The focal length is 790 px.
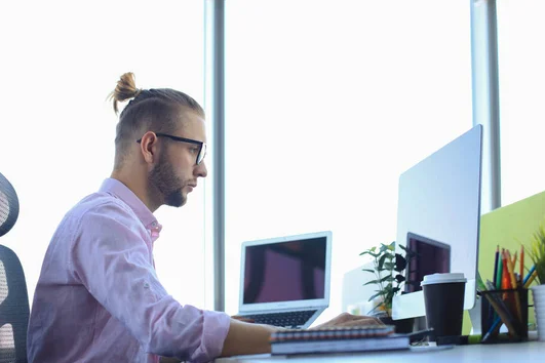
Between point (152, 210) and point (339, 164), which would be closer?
point (152, 210)

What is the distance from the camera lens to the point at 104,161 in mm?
3998

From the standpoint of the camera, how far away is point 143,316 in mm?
1422

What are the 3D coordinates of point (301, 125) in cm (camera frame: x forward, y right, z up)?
(428, 16, 30)

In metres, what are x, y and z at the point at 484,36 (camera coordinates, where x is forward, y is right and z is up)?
(4.41, 1.18, 0.81)

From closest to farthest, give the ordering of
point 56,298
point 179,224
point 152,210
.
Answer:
point 56,298 < point 152,210 < point 179,224

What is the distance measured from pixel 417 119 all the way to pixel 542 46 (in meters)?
0.83

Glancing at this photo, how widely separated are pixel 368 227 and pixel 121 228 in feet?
8.58

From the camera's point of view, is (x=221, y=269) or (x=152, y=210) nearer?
(x=152, y=210)

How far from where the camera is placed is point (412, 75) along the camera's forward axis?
4418mm

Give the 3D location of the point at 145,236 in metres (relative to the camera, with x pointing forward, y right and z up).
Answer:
(1.73, -0.28, -0.12)

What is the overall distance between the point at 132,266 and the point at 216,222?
2563 millimetres

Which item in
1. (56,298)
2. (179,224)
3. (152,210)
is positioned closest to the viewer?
(56,298)

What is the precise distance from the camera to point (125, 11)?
13.7 feet

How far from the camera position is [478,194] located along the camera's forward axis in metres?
1.62

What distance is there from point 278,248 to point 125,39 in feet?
5.17

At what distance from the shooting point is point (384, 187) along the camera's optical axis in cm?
421

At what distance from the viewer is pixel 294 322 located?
9.84ft

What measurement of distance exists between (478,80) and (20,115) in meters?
2.49

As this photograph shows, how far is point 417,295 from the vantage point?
1877 millimetres

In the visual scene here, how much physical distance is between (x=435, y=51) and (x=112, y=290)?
3332 millimetres

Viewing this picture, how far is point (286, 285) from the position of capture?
3164mm

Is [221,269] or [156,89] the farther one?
[221,269]
